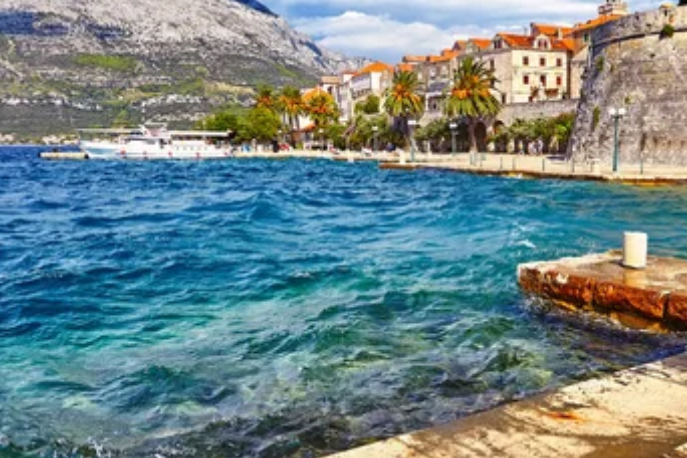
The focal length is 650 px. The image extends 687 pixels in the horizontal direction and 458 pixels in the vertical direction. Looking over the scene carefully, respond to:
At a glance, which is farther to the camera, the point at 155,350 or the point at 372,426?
the point at 155,350

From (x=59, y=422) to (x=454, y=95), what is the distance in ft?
193

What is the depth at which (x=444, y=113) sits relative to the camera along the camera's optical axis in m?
69.0

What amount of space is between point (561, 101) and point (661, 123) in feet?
70.8

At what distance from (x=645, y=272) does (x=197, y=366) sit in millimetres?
6488

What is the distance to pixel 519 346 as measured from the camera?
807 centimetres

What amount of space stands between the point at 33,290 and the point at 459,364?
27.2 ft

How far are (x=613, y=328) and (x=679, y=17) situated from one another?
33.2 m

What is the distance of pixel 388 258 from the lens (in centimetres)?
1480

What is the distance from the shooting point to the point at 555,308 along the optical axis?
9.58 m

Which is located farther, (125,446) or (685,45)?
(685,45)

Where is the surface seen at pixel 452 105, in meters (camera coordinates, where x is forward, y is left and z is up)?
(61.57, -10.11, 11.34)

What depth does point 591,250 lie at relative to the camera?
15067mm

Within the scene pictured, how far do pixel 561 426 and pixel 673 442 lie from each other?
0.65m

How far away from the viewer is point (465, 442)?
13.3ft

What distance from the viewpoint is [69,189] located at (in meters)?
37.8

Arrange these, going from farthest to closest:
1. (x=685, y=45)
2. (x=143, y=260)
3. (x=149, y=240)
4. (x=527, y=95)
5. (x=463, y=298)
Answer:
(x=527, y=95) → (x=685, y=45) → (x=149, y=240) → (x=143, y=260) → (x=463, y=298)

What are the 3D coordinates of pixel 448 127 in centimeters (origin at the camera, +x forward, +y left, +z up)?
(7099, -1126, 1074)

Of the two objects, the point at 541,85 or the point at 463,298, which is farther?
the point at 541,85

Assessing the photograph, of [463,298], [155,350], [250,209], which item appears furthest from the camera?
[250,209]

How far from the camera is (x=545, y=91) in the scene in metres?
73.7

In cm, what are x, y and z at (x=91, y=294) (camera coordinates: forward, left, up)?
(1161, 456, -119)

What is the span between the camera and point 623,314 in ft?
28.7
